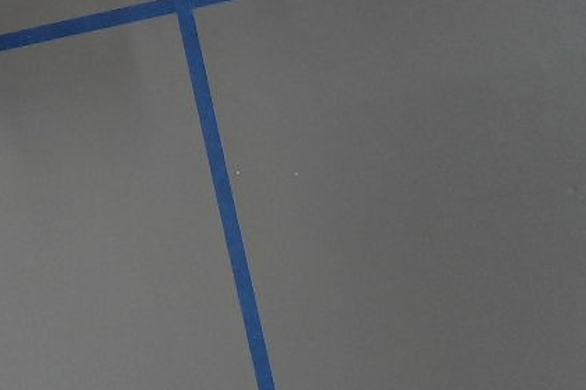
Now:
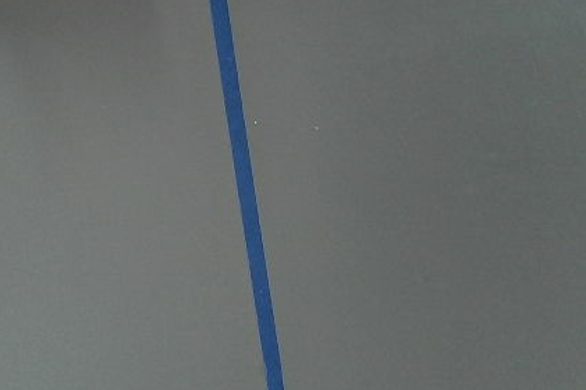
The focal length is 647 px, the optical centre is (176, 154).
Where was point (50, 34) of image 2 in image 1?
[39, 100]
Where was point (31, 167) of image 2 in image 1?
[25, 228]
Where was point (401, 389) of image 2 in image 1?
out of view
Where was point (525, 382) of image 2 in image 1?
out of view
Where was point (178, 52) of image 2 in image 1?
[160, 109]
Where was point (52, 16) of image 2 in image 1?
[39, 83]
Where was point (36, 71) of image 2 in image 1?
[27, 136]
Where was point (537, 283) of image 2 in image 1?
[524, 311]
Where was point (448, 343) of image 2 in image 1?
[443, 376]
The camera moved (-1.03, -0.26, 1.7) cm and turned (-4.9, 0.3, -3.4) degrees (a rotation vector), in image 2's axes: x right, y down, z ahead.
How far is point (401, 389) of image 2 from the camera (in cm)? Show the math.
Match in image 1: out of view, so can't triangulate
Depth ≈ 38.4 cm
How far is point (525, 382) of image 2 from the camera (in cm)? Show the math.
Match in image 1: out of view, so can't triangulate
Depth ≈ 38.3 cm
